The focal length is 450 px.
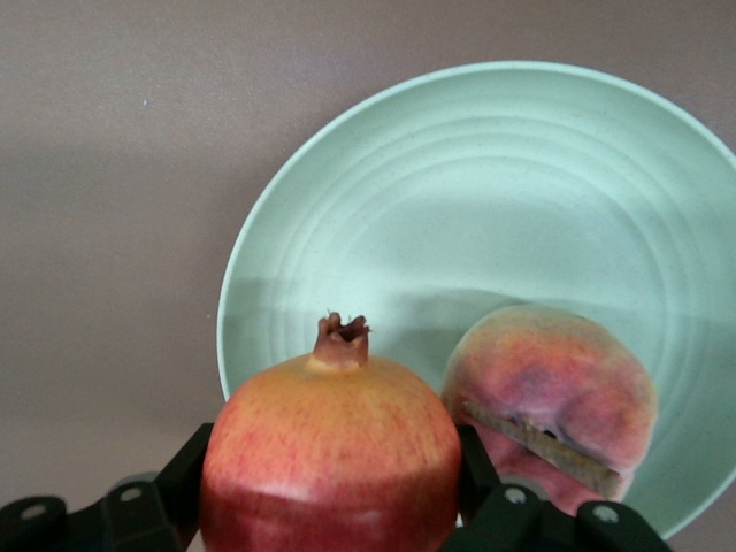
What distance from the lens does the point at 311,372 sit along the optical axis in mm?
124

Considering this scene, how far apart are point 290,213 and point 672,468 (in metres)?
0.20

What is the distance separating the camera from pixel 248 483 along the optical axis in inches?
4.09

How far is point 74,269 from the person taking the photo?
0.21 m

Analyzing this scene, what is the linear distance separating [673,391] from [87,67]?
0.958 ft

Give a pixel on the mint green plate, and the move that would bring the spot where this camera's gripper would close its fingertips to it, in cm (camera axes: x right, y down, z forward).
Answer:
[483, 207], offset (5.8, -8.9, 2.3)

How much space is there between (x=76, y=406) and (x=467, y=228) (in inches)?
8.58

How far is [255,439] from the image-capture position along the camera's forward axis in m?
0.11

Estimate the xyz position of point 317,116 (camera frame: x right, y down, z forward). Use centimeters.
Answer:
(-2.2, -6.8, 18.8)

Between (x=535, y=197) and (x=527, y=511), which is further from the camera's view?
(x=535, y=197)

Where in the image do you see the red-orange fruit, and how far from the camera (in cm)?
(328,460), 10.3 cm

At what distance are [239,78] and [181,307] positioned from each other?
10.8 cm

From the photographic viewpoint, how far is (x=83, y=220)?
0.675 ft

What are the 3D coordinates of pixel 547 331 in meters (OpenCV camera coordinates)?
(0.065, 0.020, 0.162)

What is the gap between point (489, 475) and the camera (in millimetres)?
119

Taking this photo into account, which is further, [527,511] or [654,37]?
[654,37]

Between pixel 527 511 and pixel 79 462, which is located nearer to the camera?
pixel 527 511

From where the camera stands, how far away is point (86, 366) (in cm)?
22.4

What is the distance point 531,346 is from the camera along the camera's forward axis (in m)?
0.16

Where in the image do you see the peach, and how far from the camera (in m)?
[552, 404], 0.153 m
